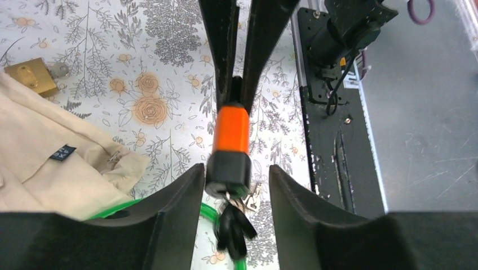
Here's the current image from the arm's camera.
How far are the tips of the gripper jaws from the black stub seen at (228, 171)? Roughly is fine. Approximately 4 cm
